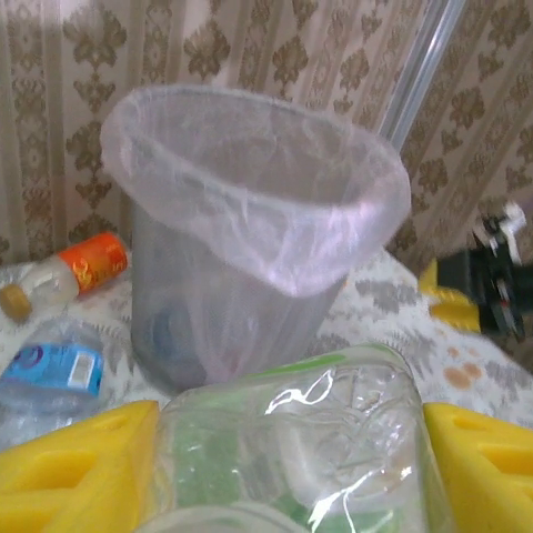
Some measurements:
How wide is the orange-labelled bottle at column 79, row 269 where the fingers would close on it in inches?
2.3 inches, roughly.
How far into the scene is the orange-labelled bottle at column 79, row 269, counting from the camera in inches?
It's about 20.7 inches away.
